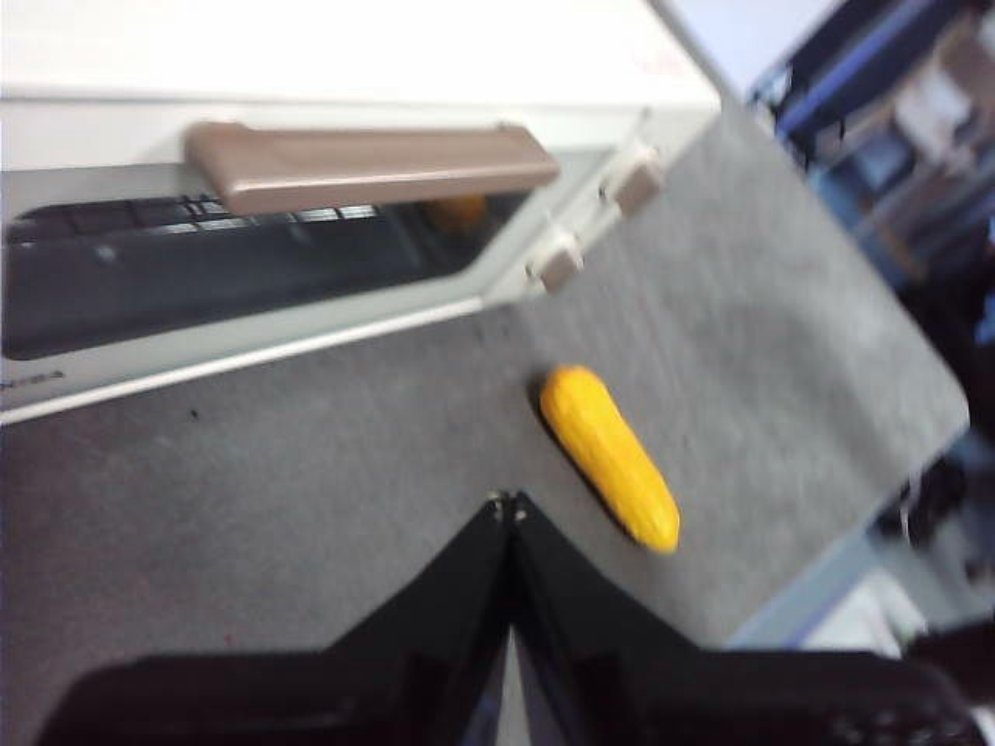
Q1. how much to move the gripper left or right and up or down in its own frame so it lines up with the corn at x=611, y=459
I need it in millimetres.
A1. right 64 millimetres and down 136 millimetres

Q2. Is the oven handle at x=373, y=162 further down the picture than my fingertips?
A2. no

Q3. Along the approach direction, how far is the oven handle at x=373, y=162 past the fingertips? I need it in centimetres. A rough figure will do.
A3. 13 centimetres

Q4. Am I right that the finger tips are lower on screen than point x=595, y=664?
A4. no

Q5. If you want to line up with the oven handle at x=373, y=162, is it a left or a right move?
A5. left

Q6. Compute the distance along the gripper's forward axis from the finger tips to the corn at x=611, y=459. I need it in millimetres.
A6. 294 millimetres

